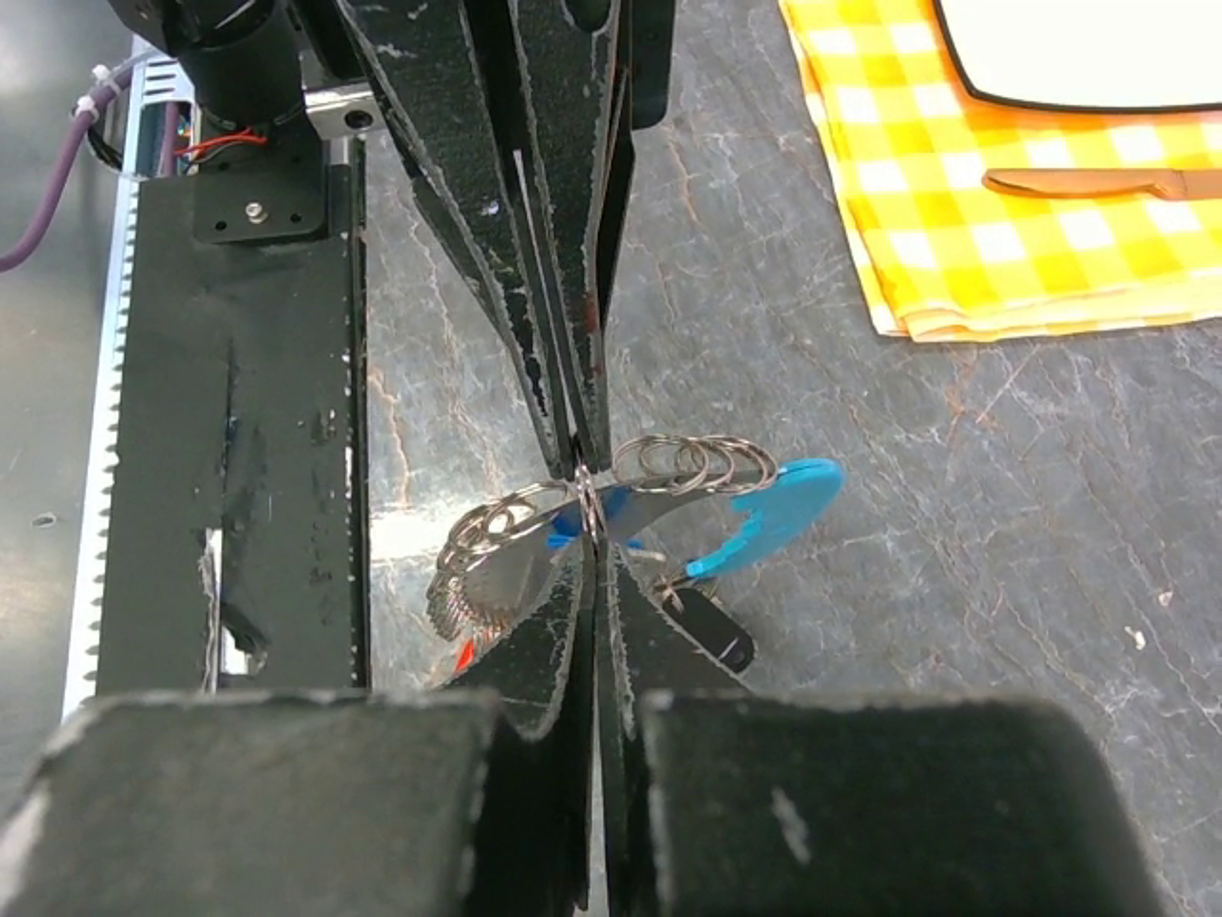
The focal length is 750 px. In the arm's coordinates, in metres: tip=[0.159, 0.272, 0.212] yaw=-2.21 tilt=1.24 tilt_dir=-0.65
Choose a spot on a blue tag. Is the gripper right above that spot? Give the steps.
Blue tag: at (783, 511)
Where the gripper would land: (591, 668)
Offset right in the picture: about 0.052 m
Offset up in the picture: about 0.026 m
Picture right, in the arm's axes = (cos(yaw), sin(yaw)) = (cos(-2.21), sin(-2.21)) = (-0.597, -0.803)
Picture up, in the arm's axes = (-sin(yaw), cos(yaw)) = (0.803, -0.597)
Move = offset right * picture right + offset up * picture up = 0.052 * (-0.597, -0.803) + 0.026 * (0.803, -0.597) = (-0.010, -0.057) m
Goal = tip + move = (0.159, 0.272) + (-0.010, -0.057) = (0.149, 0.215) m
Distance to move = sqrt((-0.010)^2 + (-0.057)^2) = 0.058 m
Lined up (within 0.02 m)? 0.058 >= 0.02, so no
